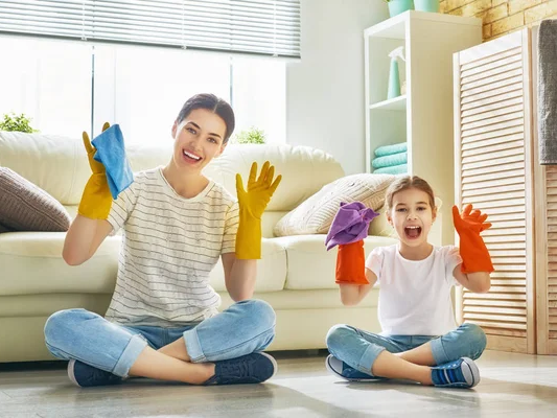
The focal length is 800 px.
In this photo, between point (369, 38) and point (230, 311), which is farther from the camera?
point (369, 38)

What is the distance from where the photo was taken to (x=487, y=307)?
3244 mm

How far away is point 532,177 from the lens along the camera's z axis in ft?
9.99

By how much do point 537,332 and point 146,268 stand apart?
162 cm

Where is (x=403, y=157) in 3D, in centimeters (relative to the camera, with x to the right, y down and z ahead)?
(61, -25, 392)

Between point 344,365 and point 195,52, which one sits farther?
point 195,52

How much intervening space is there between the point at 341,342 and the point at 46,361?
1079 millimetres

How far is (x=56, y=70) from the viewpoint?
152 inches

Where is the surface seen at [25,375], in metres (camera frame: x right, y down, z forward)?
(-0.72, 0.48, 2.29)

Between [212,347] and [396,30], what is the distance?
2652 mm

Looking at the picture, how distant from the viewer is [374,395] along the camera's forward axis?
1820 millimetres

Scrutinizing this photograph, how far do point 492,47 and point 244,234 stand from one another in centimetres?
171

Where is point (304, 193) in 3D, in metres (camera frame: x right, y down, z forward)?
(0.11, -0.07, 3.45)

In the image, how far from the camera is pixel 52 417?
60.9 inches

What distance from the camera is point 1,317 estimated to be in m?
2.40

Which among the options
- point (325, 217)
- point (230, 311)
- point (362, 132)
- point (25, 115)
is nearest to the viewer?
point (230, 311)

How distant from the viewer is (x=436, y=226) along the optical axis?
3286 millimetres

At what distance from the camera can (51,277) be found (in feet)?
7.80

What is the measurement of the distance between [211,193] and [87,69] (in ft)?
6.55

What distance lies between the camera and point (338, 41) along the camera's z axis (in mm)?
4305

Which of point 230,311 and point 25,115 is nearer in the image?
point 230,311

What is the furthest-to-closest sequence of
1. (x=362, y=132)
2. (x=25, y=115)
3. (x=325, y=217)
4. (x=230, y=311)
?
(x=362, y=132) → (x=25, y=115) → (x=325, y=217) → (x=230, y=311)

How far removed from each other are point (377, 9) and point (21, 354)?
2.85 meters
